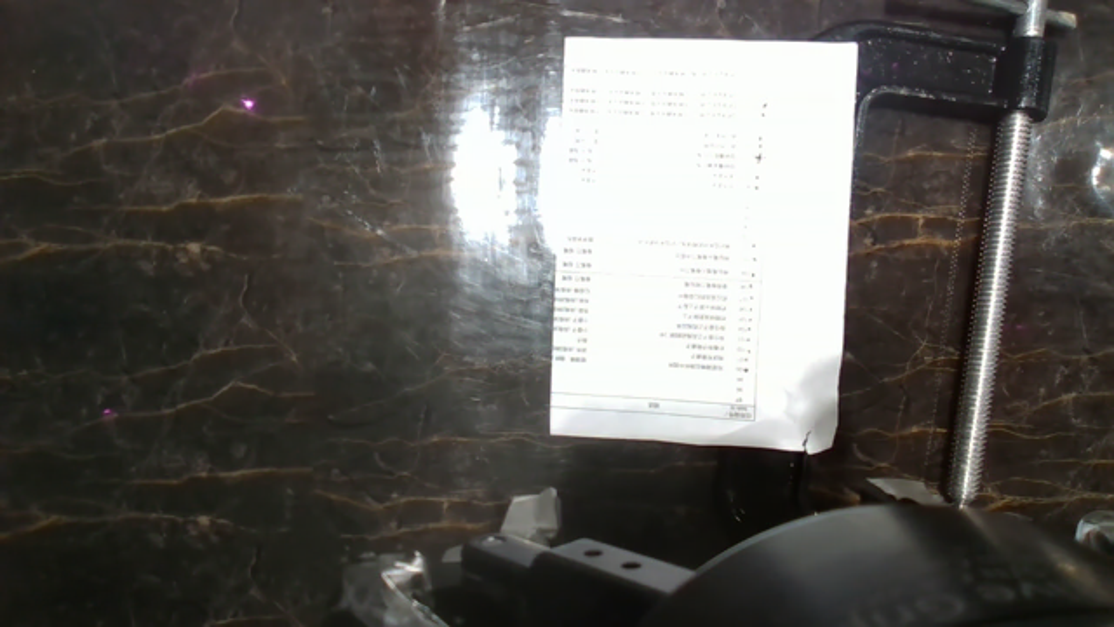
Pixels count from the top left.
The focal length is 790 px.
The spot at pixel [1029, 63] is 2.4 cm above the table.
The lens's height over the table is 42.3 cm.
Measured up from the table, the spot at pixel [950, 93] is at 1.8 cm.
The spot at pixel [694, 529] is 0.0 cm above the table.
